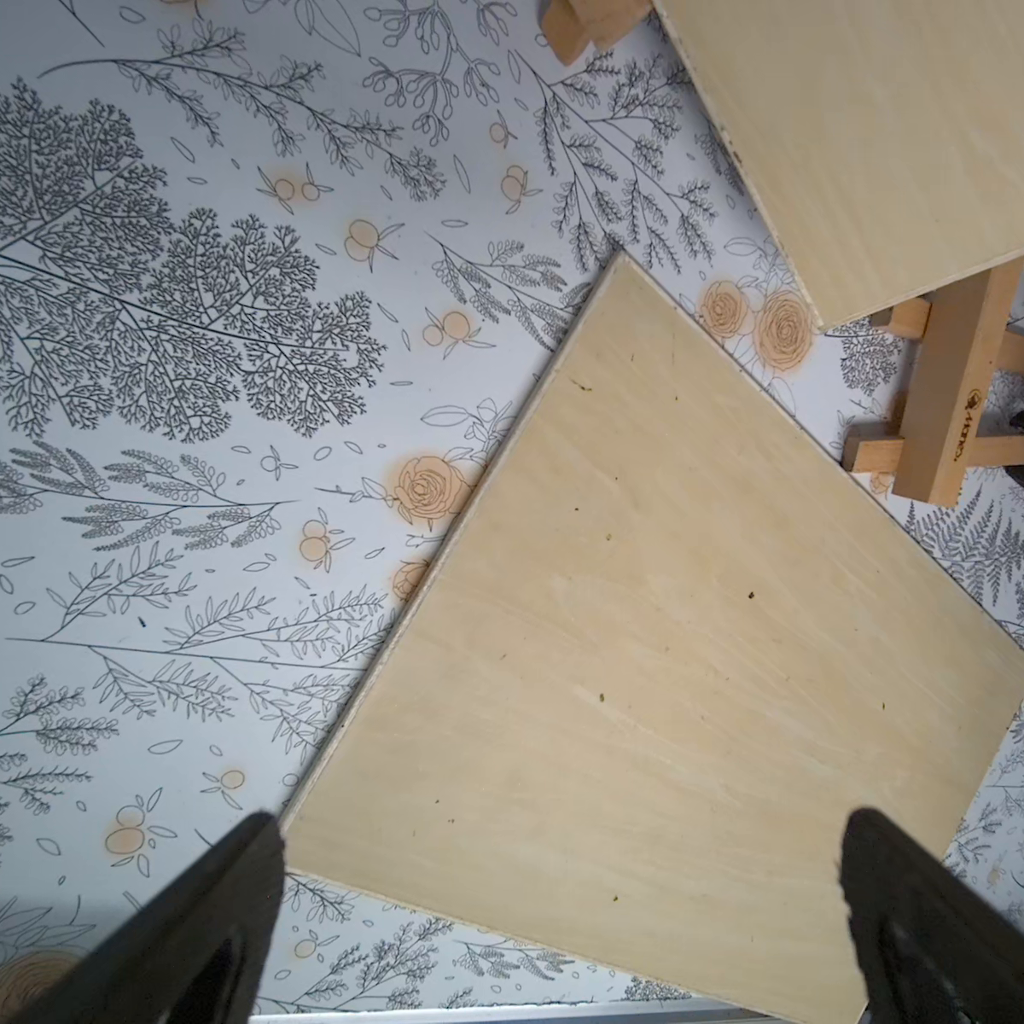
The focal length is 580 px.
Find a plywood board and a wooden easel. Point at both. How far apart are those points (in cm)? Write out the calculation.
Plywood board: at (687, 659), depth ≈ 31.5 cm
Wooden easel: at (960, 322), depth ≈ 31.1 cm
Gap across the image ≈ 22.6 cm
Depth gap = 31.5 - 31.1 = 0.4 cm
Straight-line distance = √(gap across the image² + depth gap²) = √(22.6² + 0.4²) = 22.6 cm
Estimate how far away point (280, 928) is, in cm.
26.0
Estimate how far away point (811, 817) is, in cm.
37.2
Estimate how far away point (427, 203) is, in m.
0.237
